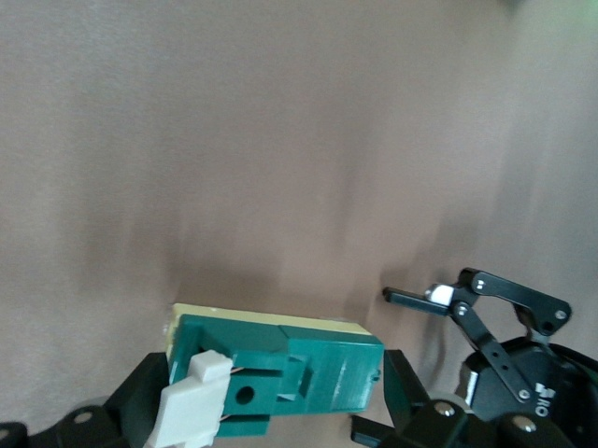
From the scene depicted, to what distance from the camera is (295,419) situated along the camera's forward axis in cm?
23.1

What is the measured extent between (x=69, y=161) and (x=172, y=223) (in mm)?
51

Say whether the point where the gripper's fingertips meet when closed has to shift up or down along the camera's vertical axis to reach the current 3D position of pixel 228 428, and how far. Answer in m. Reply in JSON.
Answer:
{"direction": "down", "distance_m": 0.030}

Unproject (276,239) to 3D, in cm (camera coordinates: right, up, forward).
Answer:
(-1.4, -0.8, 20.4)

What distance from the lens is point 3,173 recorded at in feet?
0.478

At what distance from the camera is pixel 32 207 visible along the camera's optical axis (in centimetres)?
15.2

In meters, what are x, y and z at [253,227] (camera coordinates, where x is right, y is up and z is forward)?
(-0.026, -0.001, 0.197)

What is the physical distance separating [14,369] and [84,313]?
1.40 inches

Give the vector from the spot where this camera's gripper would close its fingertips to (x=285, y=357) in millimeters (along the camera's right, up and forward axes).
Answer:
(4, -1, 2)

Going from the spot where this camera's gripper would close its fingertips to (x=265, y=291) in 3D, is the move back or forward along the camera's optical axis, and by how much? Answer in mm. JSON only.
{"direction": "forward", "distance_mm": 43}

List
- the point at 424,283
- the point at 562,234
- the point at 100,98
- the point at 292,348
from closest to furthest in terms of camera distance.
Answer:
the point at 100,98 < the point at 292,348 < the point at 424,283 < the point at 562,234

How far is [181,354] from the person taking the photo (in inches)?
6.46

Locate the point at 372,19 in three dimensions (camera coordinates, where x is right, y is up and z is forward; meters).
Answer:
(0.041, 0.120, 0.208)

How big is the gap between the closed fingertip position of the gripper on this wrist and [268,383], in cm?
1.3

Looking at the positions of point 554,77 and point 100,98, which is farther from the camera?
point 554,77

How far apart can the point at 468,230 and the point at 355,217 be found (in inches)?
4.13

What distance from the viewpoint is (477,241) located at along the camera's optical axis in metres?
0.280

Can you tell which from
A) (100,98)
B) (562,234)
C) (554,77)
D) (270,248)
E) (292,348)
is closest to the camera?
(100,98)

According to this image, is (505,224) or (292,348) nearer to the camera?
(292,348)

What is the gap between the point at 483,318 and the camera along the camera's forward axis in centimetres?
30.1

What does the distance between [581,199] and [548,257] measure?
65 mm

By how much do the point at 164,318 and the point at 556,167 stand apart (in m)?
0.330

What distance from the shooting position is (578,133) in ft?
1.034

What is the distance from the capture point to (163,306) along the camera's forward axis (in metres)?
0.183

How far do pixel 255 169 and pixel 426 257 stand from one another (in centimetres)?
14.2

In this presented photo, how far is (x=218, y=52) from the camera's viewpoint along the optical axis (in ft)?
0.572

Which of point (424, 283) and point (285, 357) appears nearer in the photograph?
point (285, 357)
